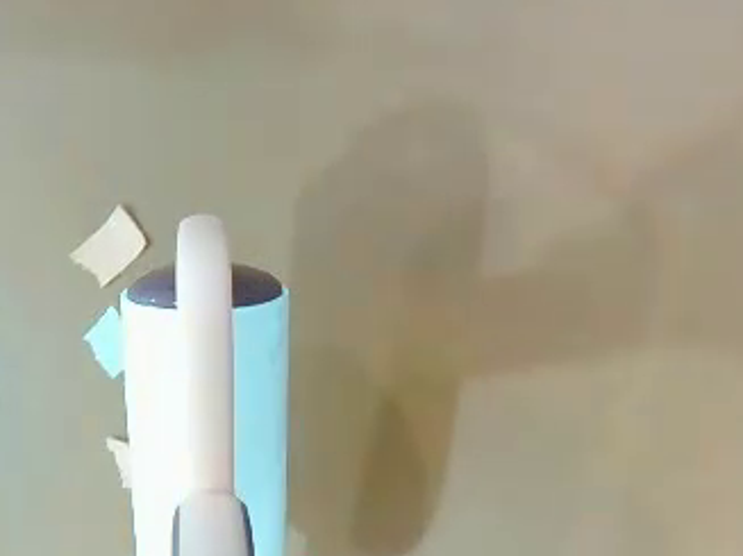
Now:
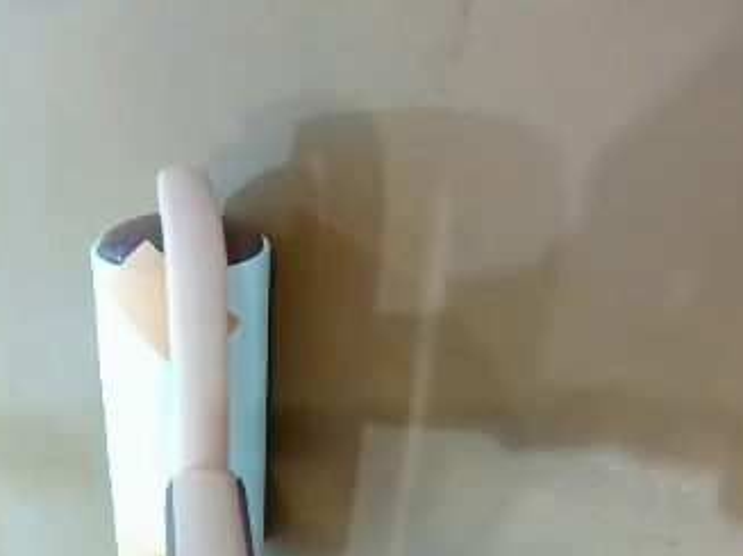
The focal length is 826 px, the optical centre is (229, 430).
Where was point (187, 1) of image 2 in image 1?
out of view
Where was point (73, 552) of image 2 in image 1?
out of view
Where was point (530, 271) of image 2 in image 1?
out of view
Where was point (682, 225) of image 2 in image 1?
out of view
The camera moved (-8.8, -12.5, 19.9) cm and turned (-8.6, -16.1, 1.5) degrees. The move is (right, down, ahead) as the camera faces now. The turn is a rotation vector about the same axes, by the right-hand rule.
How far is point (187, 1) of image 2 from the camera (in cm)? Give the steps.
Same point in image 1: out of view, so can't triangulate
Depth ≈ 20.0 cm
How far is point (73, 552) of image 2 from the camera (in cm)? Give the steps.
Same point in image 1: out of view, so can't triangulate
Depth ≈ 36.7 cm
